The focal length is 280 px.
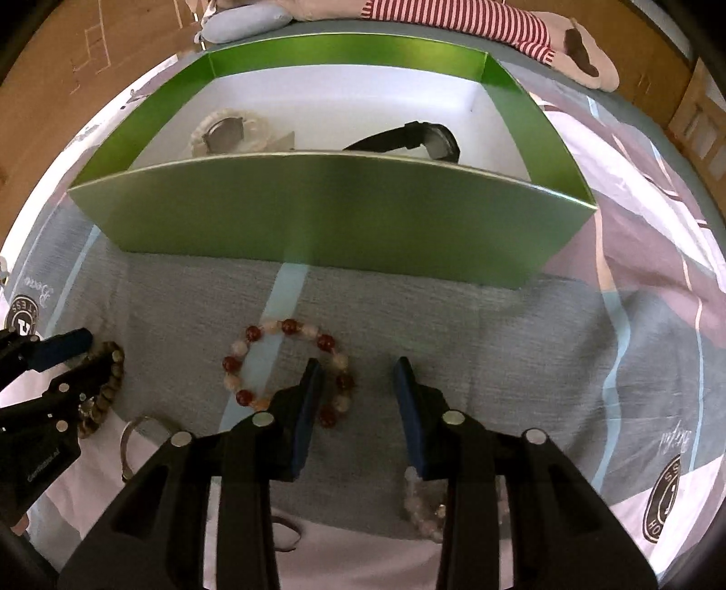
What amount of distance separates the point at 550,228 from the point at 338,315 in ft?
0.334

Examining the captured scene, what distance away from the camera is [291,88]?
0.207 m

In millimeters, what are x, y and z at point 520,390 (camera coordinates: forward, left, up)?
(116, -79, -46)

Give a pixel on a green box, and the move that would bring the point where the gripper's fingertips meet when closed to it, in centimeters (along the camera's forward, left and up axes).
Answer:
(317, 213), offset (-2.6, 1.7, 6.8)

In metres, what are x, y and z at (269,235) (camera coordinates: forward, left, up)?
(0.121, 0.041, 0.027)

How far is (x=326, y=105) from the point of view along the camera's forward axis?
0.681 ft

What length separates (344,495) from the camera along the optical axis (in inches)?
3.85

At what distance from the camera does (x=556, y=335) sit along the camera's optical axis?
0.414 feet

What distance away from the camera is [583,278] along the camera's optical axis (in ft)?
0.461

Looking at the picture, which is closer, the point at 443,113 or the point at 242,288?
the point at 242,288

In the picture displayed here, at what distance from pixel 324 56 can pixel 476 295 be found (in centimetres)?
24.0

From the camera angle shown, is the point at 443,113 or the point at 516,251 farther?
the point at 443,113

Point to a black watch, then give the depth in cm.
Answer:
(418, 135), 15.9 cm

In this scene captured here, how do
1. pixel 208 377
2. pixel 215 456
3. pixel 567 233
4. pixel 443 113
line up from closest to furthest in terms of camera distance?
1. pixel 215 456
2. pixel 567 233
3. pixel 208 377
4. pixel 443 113

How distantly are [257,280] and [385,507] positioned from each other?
0.417 feet

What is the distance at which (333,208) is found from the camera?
100 millimetres

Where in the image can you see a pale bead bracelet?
(421, 499)

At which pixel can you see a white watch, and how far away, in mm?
[226, 134], 163 mm

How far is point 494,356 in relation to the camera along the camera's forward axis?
123mm

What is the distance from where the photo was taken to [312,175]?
85mm

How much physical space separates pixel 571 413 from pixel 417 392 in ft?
0.324
